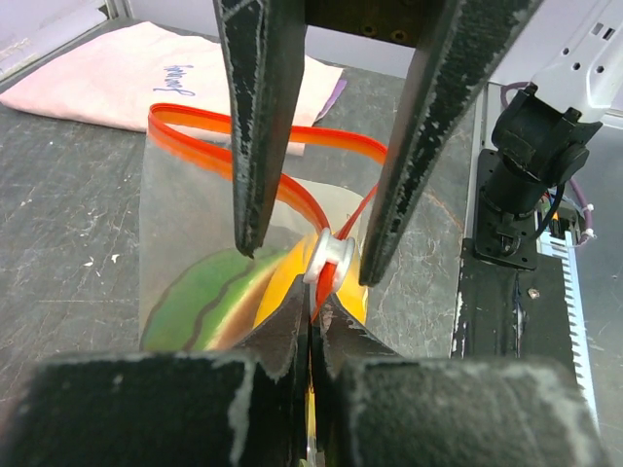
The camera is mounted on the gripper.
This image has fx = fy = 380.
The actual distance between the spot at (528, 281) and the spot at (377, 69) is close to 468 millimeters.
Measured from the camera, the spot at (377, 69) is 693 millimeters away.
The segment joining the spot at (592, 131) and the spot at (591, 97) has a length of 45 millimeters.
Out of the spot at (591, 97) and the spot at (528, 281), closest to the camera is the spot at (591, 97).
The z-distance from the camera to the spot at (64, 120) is 527 millimeters.
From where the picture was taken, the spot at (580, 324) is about 381 millimeters away.
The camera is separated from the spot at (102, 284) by 372 millimeters.
